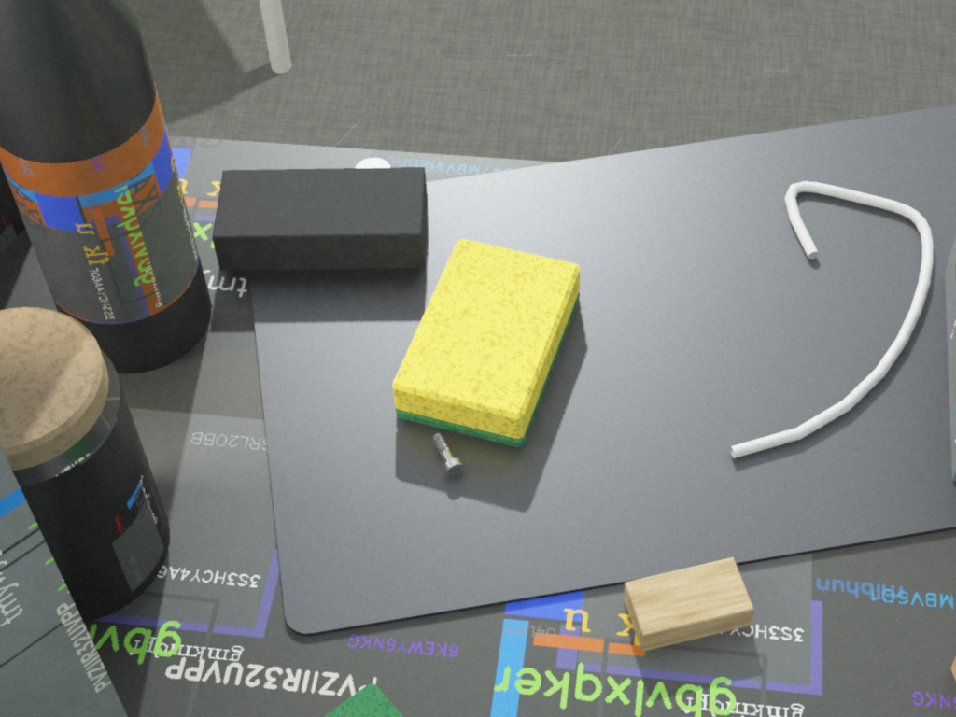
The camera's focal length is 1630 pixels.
Q: Distance of the box seen at (321, 218) from the lens?
A: 847 millimetres
Q: Need depth of the sponge seen at (487, 343) from the camera.
A: 792 millimetres
Q: Does the spot at pixel (189, 321) appear closer to the camera than the spot at pixel (98, 555) in this picture? Answer yes or no.
A: no
Q: Depth to the block seen at (688, 604), please.
A: 714 millimetres
Q: What's nearer the camera in this picture, the spot at pixel (273, 218) or the spot at pixel (70, 53)?
A: the spot at pixel (70, 53)
Q: Estimate the distance that separates the sponge seen at (487, 343) and the box seen at (321, 218).
A: 121 millimetres
Q: Length of the straight line joining the bolt seen at (449, 459) and the spot at pixel (70, 53)?
A: 254 millimetres
